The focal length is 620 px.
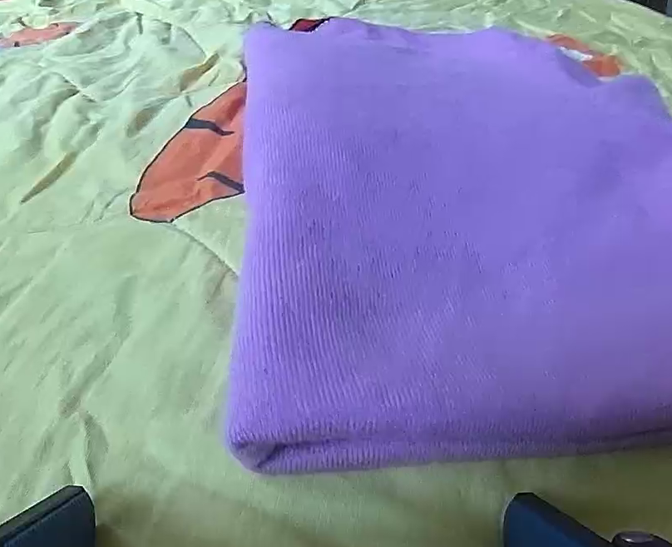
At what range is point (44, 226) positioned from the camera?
22.9cm

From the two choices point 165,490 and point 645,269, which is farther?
point 645,269

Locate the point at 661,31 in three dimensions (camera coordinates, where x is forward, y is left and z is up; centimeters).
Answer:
(60.8, -37.4, 28.9)

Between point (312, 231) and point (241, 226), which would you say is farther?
point (241, 226)

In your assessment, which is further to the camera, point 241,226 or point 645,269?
point 241,226

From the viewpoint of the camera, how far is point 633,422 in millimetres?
149

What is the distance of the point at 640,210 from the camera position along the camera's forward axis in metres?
0.229

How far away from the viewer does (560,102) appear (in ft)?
0.903

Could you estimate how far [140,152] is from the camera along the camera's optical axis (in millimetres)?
276

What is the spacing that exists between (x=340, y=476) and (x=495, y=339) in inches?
2.18

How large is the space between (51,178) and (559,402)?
0.228m

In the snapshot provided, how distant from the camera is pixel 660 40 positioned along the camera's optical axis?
0.574m

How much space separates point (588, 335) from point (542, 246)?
0.144 feet

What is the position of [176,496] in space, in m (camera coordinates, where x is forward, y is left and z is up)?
(0.142, 0.039, -0.054)

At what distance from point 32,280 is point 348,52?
0.601 ft

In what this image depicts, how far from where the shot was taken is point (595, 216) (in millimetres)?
221

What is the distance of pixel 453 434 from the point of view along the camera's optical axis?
14.3 centimetres

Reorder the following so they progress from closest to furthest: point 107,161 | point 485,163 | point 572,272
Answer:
point 572,272 < point 485,163 < point 107,161

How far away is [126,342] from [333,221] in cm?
7.3

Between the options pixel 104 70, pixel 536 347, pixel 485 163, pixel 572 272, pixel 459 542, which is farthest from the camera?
pixel 104 70

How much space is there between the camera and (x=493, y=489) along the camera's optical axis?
0.486 ft

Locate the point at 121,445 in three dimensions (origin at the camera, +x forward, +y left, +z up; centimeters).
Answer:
(15.3, 5.7, -4.5)

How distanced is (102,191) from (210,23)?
0.838 feet
